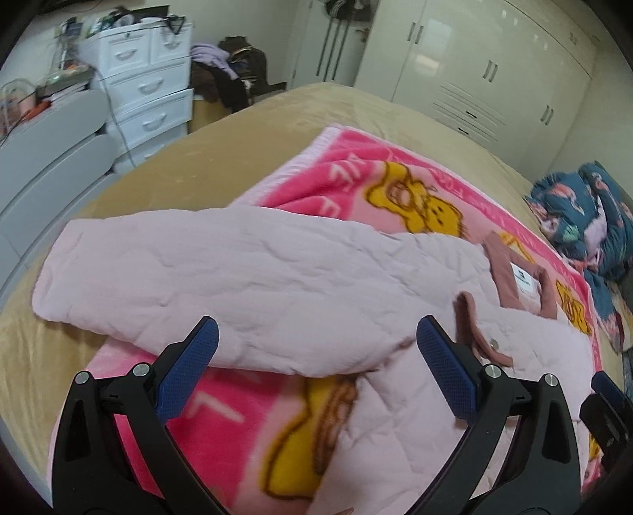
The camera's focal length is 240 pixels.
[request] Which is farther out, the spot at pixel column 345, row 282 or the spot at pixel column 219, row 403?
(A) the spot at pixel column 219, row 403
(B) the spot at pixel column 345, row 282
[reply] B
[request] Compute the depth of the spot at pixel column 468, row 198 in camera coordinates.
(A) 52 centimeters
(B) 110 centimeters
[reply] A
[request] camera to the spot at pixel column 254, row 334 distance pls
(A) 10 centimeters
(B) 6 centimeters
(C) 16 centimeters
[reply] C
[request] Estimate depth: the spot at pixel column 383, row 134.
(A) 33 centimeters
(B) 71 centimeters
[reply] B
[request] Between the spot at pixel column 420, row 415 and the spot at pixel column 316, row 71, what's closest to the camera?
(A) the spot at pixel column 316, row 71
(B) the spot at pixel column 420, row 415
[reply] B
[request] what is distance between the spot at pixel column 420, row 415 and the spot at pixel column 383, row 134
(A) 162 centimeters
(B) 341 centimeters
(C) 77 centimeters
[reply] C
